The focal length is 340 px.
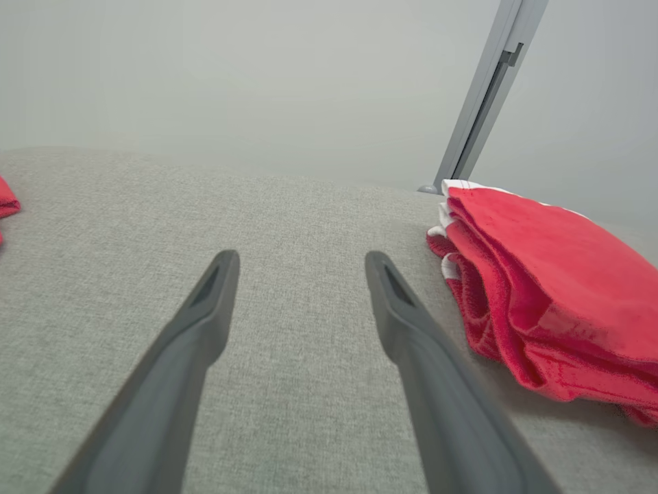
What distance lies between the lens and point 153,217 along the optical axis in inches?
10.21

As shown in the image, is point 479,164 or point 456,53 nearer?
point 456,53

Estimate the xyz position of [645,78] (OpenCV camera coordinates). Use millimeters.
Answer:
(513, -273, 529)

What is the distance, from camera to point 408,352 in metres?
0.076

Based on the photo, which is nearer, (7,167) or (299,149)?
(7,167)

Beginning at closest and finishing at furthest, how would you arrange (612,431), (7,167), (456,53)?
1. (612,431)
2. (7,167)
3. (456,53)

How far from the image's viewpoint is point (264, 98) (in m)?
0.587

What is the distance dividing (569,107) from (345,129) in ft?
1.258

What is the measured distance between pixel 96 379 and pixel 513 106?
0.675 meters

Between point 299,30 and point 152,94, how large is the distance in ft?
0.980

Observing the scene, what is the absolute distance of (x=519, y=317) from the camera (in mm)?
160

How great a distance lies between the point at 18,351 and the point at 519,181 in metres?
0.748

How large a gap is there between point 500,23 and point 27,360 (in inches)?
26.32

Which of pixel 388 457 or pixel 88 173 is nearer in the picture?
pixel 388 457

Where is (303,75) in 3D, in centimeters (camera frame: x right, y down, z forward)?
(-4.3, -29.3, 55.9)

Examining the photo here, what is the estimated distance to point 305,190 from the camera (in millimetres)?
333

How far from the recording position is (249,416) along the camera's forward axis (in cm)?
15.3

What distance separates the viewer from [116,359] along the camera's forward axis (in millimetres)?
163

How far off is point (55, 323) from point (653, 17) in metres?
0.805

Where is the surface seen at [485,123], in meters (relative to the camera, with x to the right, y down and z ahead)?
(0.279, -0.219, 0.598)

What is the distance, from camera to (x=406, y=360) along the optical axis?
0.252 ft

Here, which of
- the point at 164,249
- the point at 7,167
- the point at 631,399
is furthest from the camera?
the point at 7,167

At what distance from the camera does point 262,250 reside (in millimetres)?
243
